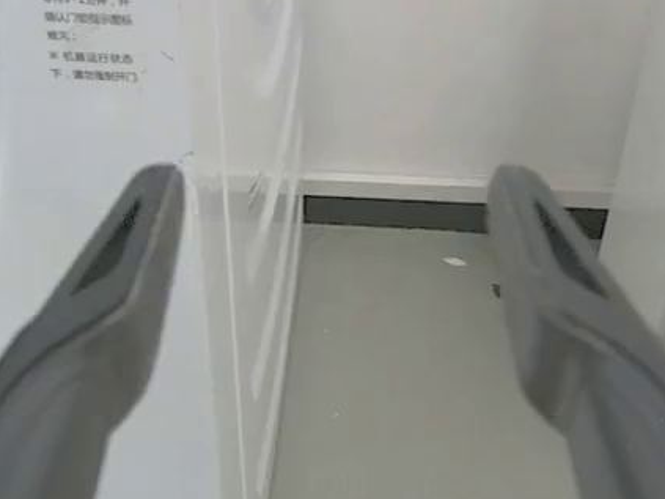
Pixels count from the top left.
estimated 3D distance, the spot at pixel (272, 265) to the spot at pixel (134, 49) ... 32.4 cm
greater camera distance (the spot at pixel (448, 147), the spot at pixel (134, 49)) ... The spot at pixel (448, 147)
the spot at pixel (448, 147) → the spot at pixel (231, 298) length ... 56.3 cm
the spot at pixel (57, 159)/the spot at pixel (272, 265) closer to camera ... The spot at pixel (57, 159)
